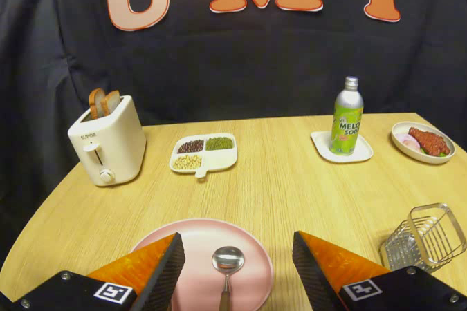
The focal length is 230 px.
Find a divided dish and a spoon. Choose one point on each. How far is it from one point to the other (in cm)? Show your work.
Divided dish: at (203, 153), depth ~ 53.0 cm
Spoon: at (225, 291), depth ~ 22.9 cm
Gap across the image ~ 20.0 cm
Depth gap = 53.0 - 22.9 = 30.1 cm
Total distance = sqrt(gap across the image**2 + depth gap**2) = sqrt(20.0**2 + 30.1**2) = 36.1 cm
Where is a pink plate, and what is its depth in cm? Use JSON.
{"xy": [255, 294], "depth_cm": 22.4}
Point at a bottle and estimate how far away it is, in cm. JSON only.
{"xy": [347, 116], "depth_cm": 42.4}
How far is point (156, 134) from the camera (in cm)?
68.3
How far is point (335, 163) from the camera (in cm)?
47.2
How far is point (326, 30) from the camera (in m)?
0.619
